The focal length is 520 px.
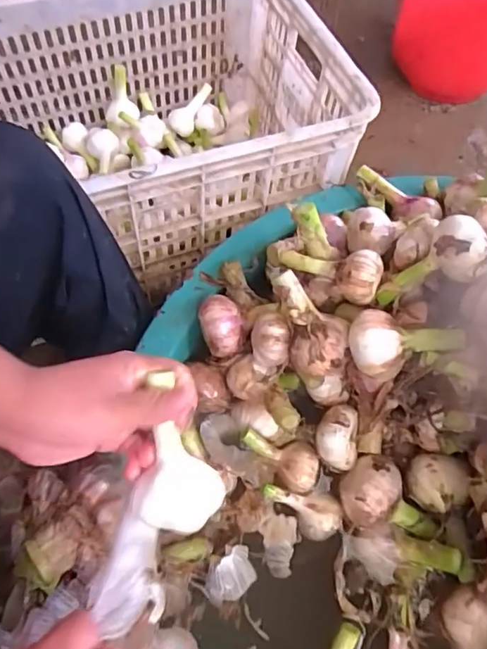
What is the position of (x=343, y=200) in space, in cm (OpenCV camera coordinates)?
(11.9, -15.0, 61.5)

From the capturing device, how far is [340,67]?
2.037 feet

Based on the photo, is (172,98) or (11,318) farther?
(172,98)

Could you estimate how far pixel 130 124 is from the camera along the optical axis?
77.3cm

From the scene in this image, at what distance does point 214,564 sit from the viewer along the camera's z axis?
477 mm

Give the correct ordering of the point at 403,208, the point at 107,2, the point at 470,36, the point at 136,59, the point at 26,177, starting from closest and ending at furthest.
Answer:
1. the point at 26,177
2. the point at 403,208
3. the point at 107,2
4. the point at 136,59
5. the point at 470,36

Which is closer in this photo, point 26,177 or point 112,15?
point 26,177

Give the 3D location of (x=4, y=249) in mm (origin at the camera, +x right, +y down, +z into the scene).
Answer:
(-184, -58, 384)

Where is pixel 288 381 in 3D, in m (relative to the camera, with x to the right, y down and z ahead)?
(0.045, 0.056, 0.537)

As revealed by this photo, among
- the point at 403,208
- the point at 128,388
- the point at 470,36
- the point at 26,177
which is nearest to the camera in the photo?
the point at 128,388

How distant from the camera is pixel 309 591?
49.2cm

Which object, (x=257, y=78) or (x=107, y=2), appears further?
(x=257, y=78)

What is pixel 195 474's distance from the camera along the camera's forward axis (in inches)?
13.17

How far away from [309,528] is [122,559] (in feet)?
0.685

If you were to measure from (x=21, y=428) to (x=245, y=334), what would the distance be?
25.9 cm

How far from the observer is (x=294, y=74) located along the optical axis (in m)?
0.725

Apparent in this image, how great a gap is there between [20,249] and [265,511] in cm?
32.0

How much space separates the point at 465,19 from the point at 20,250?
2.720ft

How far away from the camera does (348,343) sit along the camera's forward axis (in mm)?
454

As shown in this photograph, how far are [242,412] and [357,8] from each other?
147.5 cm

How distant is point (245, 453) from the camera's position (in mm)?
522

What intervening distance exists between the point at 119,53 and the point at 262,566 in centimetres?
71.8

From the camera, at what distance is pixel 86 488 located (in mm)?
438
